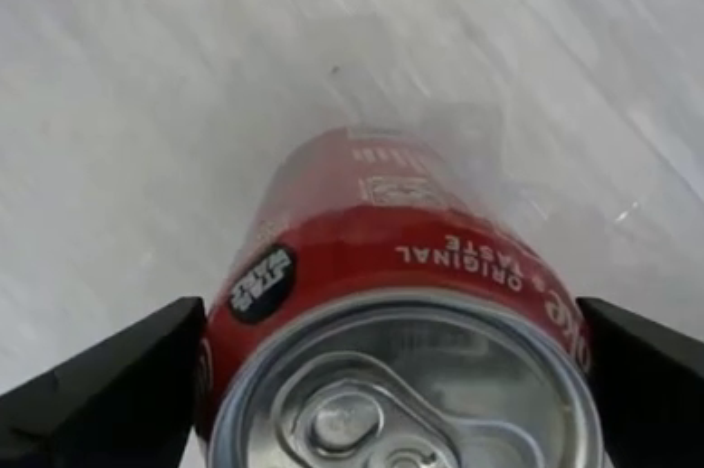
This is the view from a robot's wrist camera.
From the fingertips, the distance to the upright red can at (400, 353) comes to 2.9 centimetres.
